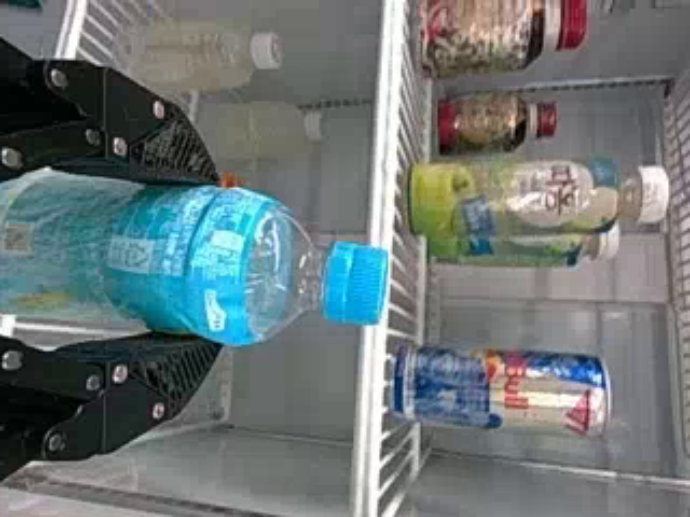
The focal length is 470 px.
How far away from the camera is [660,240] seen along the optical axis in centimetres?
52.9

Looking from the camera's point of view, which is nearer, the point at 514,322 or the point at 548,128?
the point at 548,128

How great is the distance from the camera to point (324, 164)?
27.47 inches

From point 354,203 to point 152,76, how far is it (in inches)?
12.25

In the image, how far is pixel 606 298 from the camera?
1.759ft

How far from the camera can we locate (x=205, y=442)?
21.53 inches

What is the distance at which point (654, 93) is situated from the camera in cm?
55.4

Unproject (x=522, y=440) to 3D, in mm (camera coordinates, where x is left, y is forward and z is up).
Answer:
(-214, 552, -220)

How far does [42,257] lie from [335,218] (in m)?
0.514

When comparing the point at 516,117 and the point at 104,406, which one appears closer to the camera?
the point at 104,406

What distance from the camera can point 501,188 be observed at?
0.322 metres

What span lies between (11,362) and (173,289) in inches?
2.40

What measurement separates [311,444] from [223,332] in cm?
44.8

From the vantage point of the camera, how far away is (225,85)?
448 mm

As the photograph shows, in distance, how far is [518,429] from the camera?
11.41 inches

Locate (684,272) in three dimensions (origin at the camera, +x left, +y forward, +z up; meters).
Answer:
(-0.387, 0.509, -0.016)

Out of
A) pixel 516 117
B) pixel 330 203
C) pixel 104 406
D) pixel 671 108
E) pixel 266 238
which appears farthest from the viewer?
pixel 330 203

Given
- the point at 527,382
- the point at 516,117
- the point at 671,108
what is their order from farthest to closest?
1. the point at 671,108
2. the point at 516,117
3. the point at 527,382

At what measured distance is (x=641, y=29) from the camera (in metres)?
0.471

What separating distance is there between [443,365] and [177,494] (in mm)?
223

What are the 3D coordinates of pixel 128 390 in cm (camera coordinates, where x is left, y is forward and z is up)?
(6.2, 13.7, -3.8)

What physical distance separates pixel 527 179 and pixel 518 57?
111 mm

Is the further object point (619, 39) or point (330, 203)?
point (330, 203)
